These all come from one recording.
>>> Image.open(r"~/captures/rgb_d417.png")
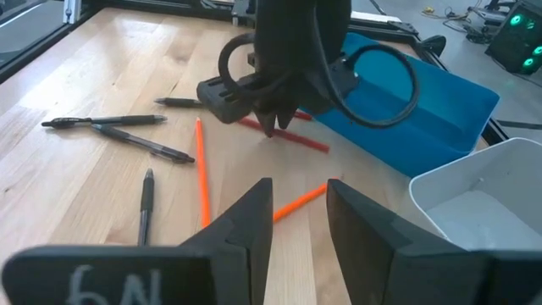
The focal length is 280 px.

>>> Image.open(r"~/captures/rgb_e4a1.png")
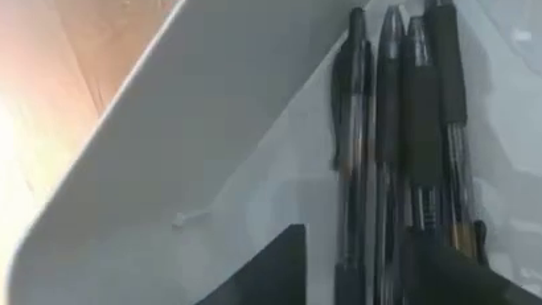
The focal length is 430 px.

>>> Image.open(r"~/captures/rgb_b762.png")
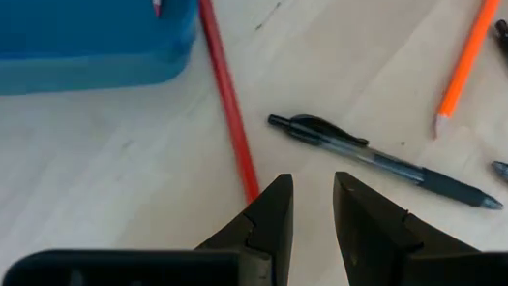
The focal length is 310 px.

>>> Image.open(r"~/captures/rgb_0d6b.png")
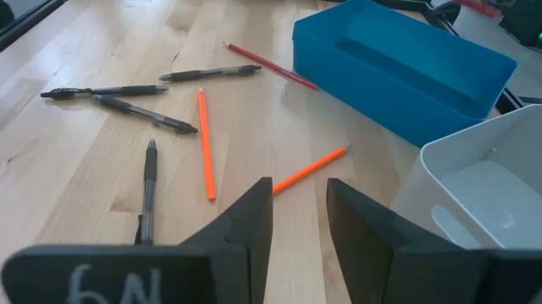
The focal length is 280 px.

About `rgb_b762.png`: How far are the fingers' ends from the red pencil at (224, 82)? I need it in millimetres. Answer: 71mm.
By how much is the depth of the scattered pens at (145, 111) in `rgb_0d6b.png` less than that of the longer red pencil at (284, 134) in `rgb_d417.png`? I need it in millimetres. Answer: 54mm.
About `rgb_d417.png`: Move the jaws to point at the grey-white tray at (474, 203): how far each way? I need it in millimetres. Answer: Right by 232mm, down by 116mm.
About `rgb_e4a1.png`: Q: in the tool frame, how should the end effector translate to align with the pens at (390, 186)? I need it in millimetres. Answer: Right by 18mm, up by 3mm.
